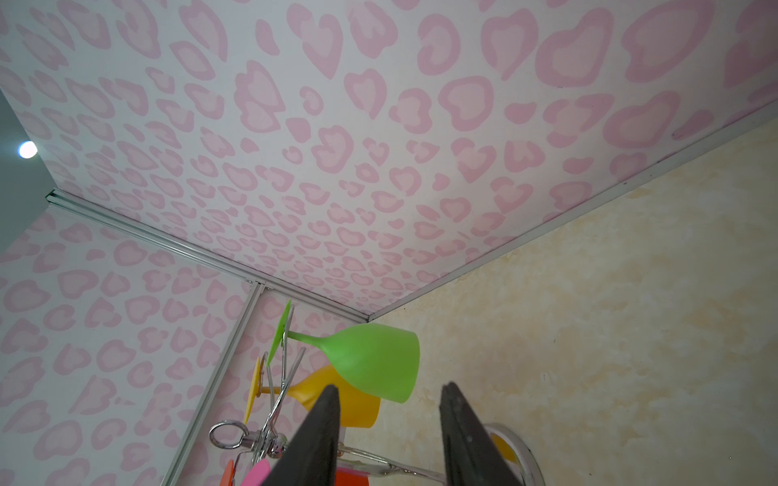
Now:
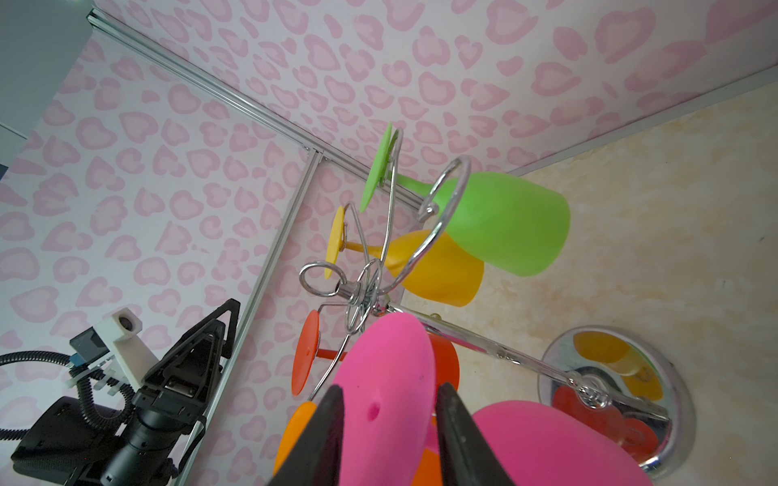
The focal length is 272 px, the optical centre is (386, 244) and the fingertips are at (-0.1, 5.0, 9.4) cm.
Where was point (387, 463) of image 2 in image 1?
out of view
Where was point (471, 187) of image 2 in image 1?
[350, 336]
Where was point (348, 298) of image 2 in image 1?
[249, 447]
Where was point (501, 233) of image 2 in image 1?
[373, 370]
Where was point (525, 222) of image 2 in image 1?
[387, 358]
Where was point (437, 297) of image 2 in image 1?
[350, 423]
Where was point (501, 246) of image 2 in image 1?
[374, 381]
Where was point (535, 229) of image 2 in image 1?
[395, 362]
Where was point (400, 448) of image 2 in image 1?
out of view
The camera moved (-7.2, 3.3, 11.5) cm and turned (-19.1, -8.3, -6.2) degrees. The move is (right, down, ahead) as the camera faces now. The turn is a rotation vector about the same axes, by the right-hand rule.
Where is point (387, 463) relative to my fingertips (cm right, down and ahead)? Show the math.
In image 1: out of view, so can't triangulate
Depth ≈ 8.0 cm
Right of the camera ≈ 0.0 cm
Down from the camera ≈ 6.0 cm
From the fingertips = (right, down, depth) - fingertips = (0.0, 6.0, 8.0) - (-0.1, 5.0, 9.4) = (0.1, 1.0, -1.4) cm
Would closing now pinch that exact spot? yes
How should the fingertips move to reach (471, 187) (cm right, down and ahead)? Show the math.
In image 1: (350, 336)
Lens distortion: small
Corrected for the turn = (350, 336) rotated by (19.1, 8.3, 6.2) degrees = (386, 240)
Disparity in x = 386 - 471 = -85 px
Pixels from centre = 386 - 386 = 0 px
Depth = (focal length * move right - pixels from centre * move ahead) / disparity = (272 * (-7.2) - 0 * 11.5) / (-85) = (-1958.4 - 0) / (-85) = -1958.4 / (-85) = 23.0 cm
Right of the camera ≈ 7.2 cm
Down from the camera ≈ -4.5 cm
From the fingertips = (right, down, depth) - fingertips = (7.2, -4.5, 23.0) - (-0.1, 5.0, 9.4) = (7.3, -9.5, 13.6) cm
Would closing now pinch that exact spot? no
